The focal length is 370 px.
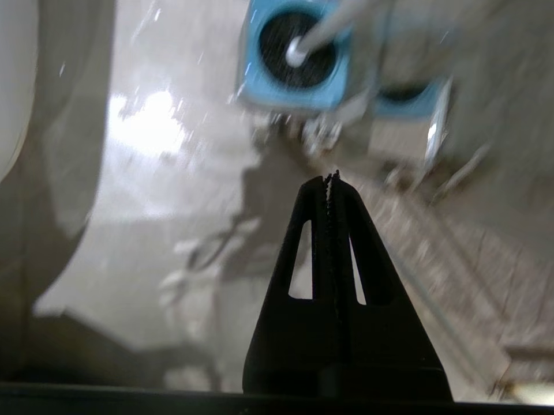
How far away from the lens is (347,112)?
1.246 ft

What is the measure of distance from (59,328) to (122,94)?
13.76 inches

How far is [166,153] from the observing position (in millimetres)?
532

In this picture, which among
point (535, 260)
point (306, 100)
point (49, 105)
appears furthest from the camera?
point (535, 260)

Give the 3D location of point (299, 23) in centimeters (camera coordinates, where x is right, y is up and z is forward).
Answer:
(2.2, 17.8, 35.8)

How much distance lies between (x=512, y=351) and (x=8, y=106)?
0.88 meters

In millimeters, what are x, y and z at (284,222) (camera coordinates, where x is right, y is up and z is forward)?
(12, -24, 580)

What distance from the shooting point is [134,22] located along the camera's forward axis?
49.0cm

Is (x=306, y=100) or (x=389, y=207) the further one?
(x=389, y=207)

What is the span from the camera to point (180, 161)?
1.763 ft

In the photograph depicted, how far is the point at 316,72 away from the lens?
370mm

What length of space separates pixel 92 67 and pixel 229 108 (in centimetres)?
18.5

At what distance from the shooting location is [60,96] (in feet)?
1.62

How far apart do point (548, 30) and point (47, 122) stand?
74.2 centimetres

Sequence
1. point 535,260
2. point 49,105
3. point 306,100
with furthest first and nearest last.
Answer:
point 535,260
point 49,105
point 306,100

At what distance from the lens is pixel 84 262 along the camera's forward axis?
0.54m

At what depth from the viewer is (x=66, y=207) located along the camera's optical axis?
1.708 ft

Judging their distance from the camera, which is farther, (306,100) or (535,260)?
(535,260)

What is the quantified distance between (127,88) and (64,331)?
363 mm

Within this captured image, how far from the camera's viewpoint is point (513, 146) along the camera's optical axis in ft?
1.91

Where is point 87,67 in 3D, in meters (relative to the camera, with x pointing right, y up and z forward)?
(-0.248, 0.184, 0.492)

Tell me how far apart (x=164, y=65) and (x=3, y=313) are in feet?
1.35

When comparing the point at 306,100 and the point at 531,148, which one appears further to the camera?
the point at 531,148
